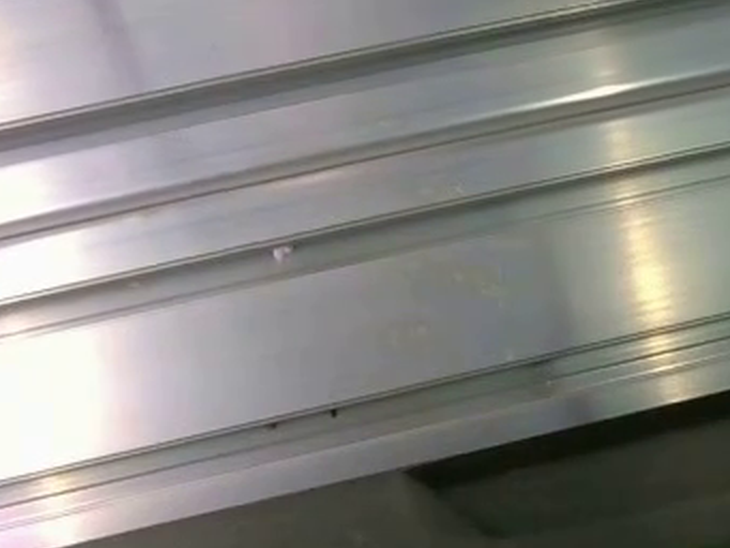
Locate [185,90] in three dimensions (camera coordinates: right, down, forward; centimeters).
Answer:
(-4.1, -4.2, 20.7)

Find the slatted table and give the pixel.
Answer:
[390,176]

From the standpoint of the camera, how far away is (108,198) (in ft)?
0.670

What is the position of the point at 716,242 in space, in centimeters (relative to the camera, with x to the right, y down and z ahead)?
(8.6, -0.8, 20.3)

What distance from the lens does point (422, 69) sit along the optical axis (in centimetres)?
20.8

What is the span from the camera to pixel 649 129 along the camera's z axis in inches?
8.10

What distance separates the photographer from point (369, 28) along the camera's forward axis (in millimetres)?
209

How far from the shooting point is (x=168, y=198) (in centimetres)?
20.5

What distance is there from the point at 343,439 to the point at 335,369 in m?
0.017

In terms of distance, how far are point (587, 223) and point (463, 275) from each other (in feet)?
0.107

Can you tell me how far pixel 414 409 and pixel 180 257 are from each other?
6.5cm

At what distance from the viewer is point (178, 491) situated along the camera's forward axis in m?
0.200

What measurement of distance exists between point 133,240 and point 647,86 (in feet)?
0.419

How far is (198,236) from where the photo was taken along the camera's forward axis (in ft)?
0.668

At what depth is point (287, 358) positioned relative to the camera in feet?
0.660
